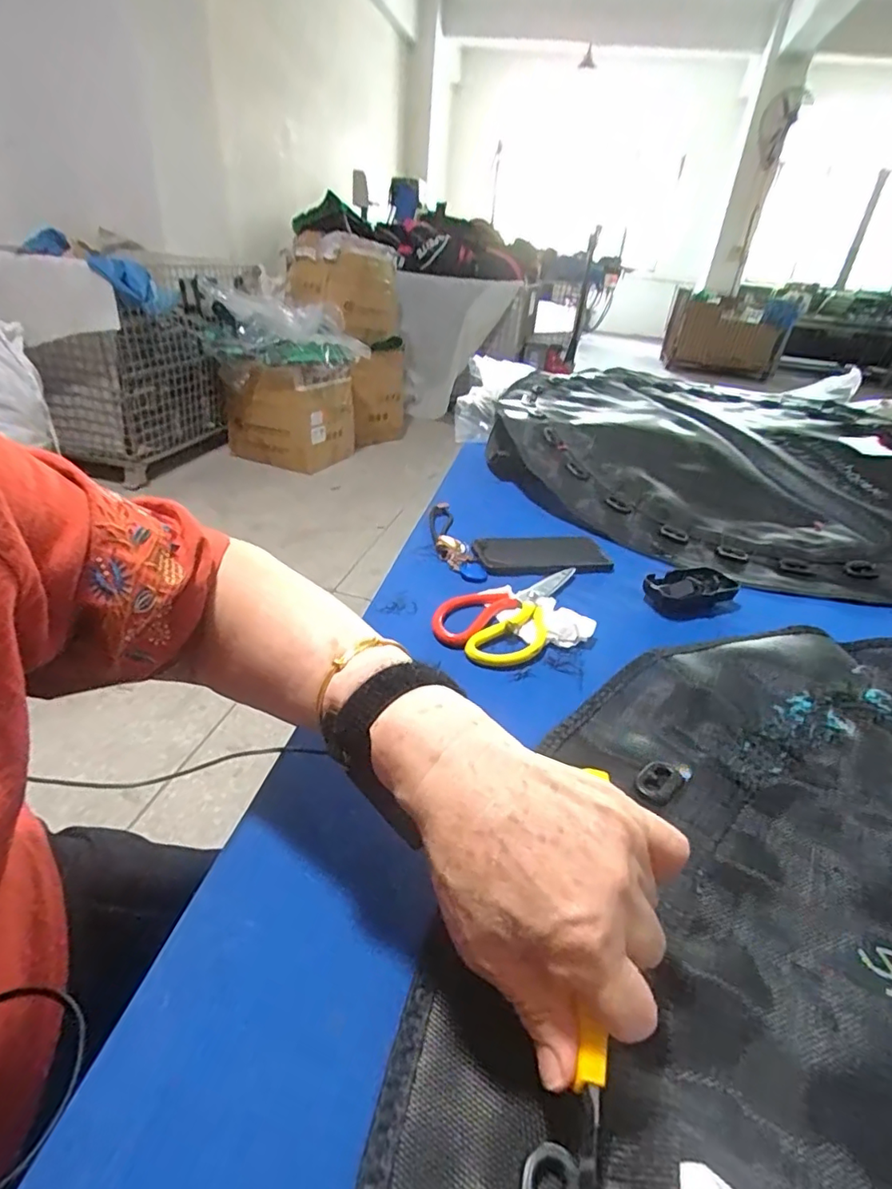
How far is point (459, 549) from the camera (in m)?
0.70
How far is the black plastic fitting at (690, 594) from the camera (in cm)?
62.8
